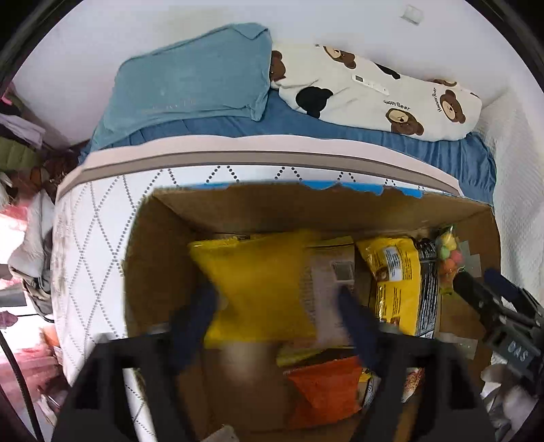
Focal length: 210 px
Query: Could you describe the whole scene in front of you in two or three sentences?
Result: You are looking down into a brown, open-topped container with yellow, orange and pale packets inside, one of the yellow ones blurred near its middle. Behind it is what looks like a bed with a blue-grey pillow and a white pillow printed with cartoon animals. Blurred dark shapes cross the lower part of the view, and more household items are cluttered along the left side.
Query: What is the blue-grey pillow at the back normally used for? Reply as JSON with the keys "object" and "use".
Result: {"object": "pillow", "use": "supporting the head while sleeping or resting"}
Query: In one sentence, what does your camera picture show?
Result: It shows an open brown box or drawer holding several colourful packets, with pillows on a bed behind it and blurry dark shapes, probably your gripper, in the foreground.
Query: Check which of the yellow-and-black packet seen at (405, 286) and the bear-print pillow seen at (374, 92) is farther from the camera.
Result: The bear-print pillow.
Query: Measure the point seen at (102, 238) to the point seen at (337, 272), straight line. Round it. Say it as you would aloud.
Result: Twenty-six centimetres.
